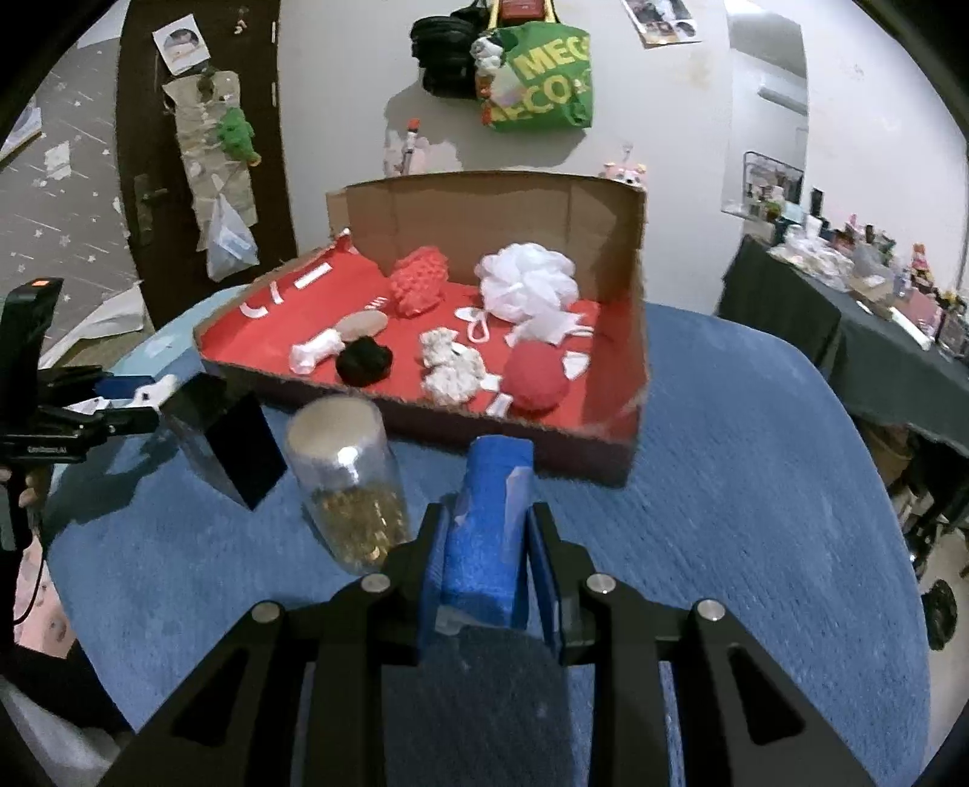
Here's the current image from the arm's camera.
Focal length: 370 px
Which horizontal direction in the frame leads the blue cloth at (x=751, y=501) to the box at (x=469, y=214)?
Left.

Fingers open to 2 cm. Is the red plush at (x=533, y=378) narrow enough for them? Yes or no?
No.

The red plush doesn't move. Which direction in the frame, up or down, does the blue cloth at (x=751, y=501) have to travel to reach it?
Up.

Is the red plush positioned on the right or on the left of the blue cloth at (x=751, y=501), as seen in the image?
Left.

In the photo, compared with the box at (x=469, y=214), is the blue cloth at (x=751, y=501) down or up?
Down.

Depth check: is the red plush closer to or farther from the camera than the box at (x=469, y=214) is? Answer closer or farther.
Closer.

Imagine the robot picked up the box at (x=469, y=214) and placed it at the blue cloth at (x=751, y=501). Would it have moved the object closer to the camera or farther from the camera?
Closer.

